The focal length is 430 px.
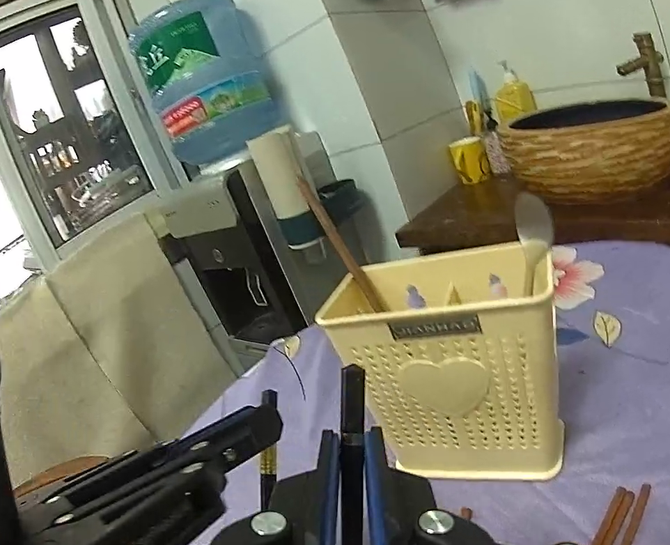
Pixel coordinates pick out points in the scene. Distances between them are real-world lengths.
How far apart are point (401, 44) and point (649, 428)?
96.2cm

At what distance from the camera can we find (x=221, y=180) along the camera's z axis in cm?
78.6

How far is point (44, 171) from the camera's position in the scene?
91.7cm

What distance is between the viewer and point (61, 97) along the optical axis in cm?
93.9

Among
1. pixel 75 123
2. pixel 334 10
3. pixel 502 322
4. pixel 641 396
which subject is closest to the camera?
pixel 502 322

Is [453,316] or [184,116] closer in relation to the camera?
[453,316]

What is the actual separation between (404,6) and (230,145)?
57.5cm

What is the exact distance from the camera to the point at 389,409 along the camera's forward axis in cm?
27.9

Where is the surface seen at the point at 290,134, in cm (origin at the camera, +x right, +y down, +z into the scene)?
(-8.4, -26.0, 77.3)

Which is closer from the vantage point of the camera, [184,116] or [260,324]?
[184,116]

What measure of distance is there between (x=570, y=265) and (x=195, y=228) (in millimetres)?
757

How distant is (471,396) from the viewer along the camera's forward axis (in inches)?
9.48

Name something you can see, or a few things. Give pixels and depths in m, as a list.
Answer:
- woven basin (590, 148): 0.560 m
- plain black chopstick (352, 417): 0.120 m

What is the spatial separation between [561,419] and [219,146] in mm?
826

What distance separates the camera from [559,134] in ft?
1.924

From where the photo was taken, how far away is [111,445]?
0.899 metres

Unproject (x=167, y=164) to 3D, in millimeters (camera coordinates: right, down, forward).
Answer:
(-453, -302, 1078)

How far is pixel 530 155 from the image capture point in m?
0.655
